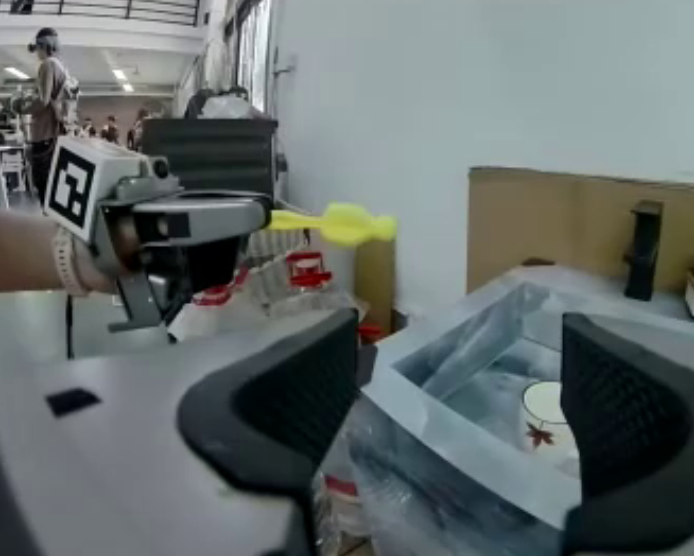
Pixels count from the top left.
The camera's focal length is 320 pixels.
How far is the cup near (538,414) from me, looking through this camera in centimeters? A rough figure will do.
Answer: Approximately 33cm
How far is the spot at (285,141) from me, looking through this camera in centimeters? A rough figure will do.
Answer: Approximately 185cm
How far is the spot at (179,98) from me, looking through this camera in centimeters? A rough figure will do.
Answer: Approximately 553cm
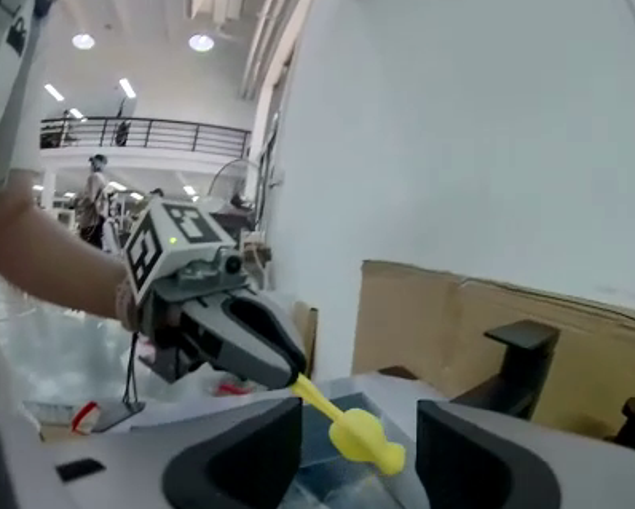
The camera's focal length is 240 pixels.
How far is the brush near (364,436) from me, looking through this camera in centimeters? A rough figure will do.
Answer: Approximately 13cm
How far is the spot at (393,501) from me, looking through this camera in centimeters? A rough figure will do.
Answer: Approximately 24cm
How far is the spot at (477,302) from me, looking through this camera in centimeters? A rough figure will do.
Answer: Approximately 30cm
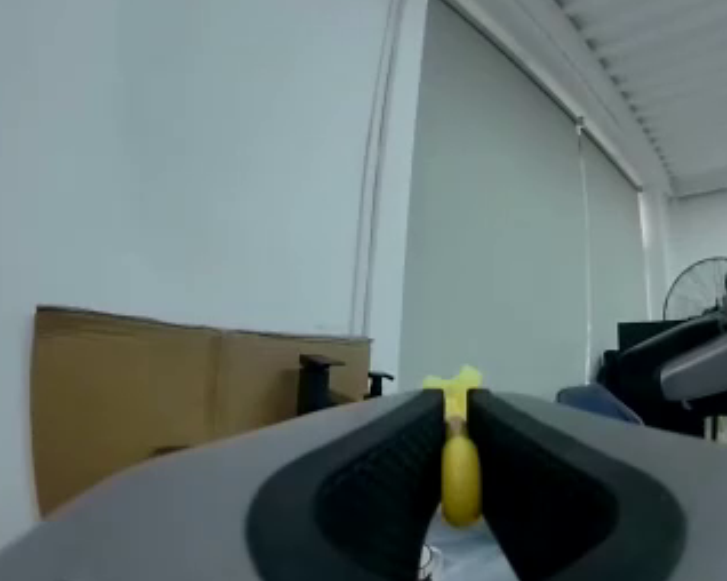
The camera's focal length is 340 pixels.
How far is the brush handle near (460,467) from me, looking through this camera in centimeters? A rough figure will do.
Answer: Approximately 9cm
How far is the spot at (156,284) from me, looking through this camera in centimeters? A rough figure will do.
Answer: Approximately 59cm
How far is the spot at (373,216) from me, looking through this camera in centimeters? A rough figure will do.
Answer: Approximately 83cm
